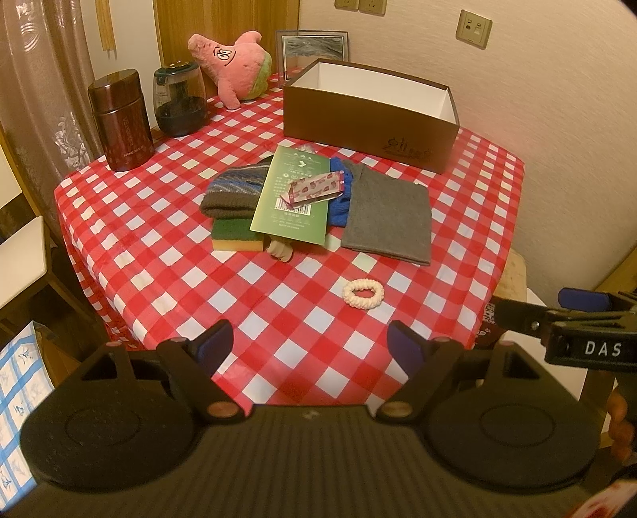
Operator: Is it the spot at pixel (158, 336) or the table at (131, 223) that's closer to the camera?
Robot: The spot at pixel (158, 336).
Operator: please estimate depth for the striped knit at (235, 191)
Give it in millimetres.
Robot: 399 mm.
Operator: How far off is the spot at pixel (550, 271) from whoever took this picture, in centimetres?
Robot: 75.0 cm.
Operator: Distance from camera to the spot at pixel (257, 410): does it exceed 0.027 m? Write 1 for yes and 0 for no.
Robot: 1
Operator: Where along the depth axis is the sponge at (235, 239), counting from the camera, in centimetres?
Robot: 38.4 cm.
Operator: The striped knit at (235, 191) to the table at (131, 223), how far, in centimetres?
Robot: 19.2 cm.
